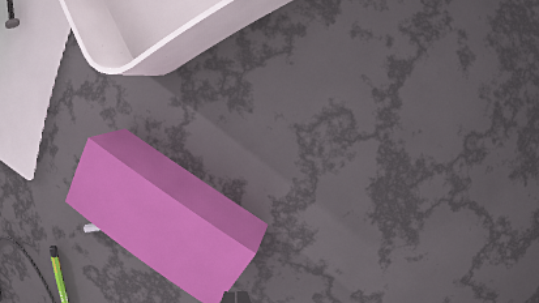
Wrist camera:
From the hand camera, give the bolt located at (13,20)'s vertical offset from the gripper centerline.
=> up by 12.8 cm
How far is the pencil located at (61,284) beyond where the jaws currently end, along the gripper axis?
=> 15.8 cm
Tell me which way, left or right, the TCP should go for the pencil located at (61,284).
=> left
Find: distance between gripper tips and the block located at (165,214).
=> 10.7 cm
